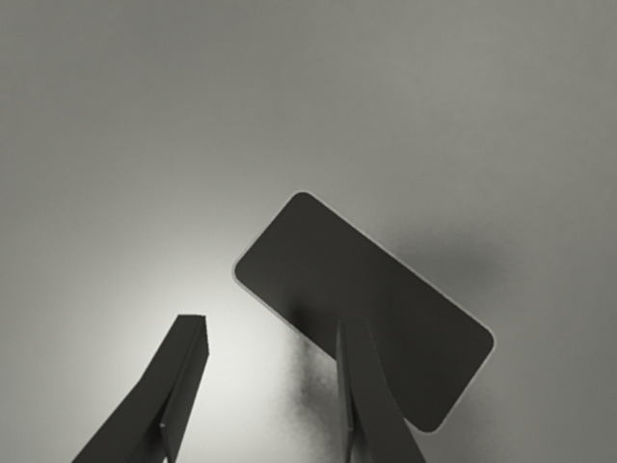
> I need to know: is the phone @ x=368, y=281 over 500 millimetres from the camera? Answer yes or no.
No.
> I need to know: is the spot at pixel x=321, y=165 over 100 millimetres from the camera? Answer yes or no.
Yes.
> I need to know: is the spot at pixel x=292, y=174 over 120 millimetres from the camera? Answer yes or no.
Yes.
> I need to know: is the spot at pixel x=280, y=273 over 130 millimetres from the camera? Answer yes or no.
Yes.
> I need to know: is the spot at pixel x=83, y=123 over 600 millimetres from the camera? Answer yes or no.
No.
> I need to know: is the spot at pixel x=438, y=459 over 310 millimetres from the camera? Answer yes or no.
No.
